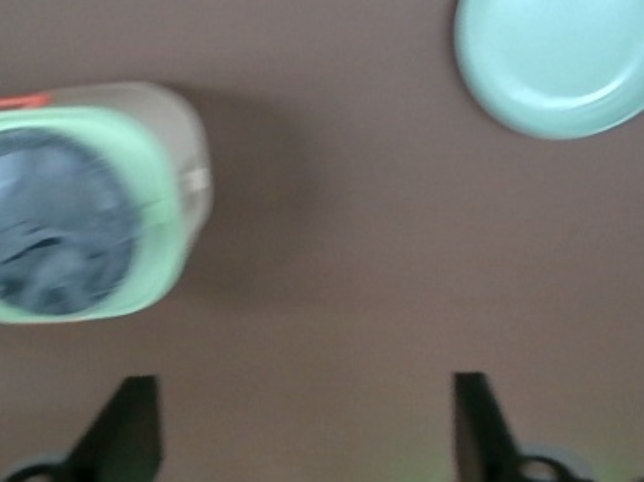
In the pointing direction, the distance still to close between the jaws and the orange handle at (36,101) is 33.6 cm.
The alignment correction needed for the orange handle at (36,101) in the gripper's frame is 22.0 cm to the left and 4.4 cm up.
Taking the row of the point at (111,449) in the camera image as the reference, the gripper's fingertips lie above it.
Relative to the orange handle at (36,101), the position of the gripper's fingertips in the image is lower.
